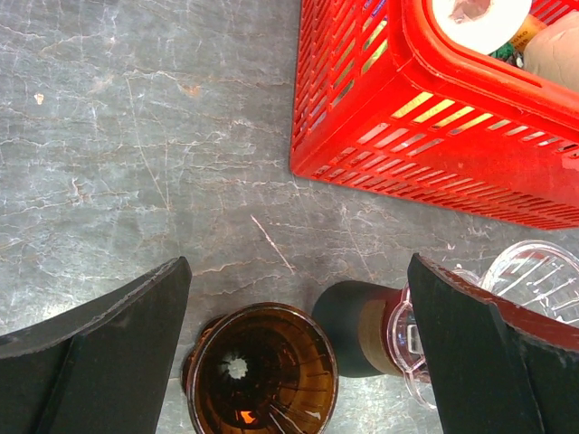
Between pixel (60, 361) and the brown dripper at pixel (262, 371), the distance is 11 inches.
Looking through the camera, the brown dripper at pixel (262, 371) is about 13 inches away.
The vector from pixel (398, 380) to pixel (407, 250) has a length of 5 inches.
Seen from the camera, pixel (326, 162) lies at a depth of 13 inches.
Pixel (407, 250) is at a depth of 17 inches.
Of pixel (517, 76) and pixel (57, 165), the one nearer the lens is pixel (517, 76).
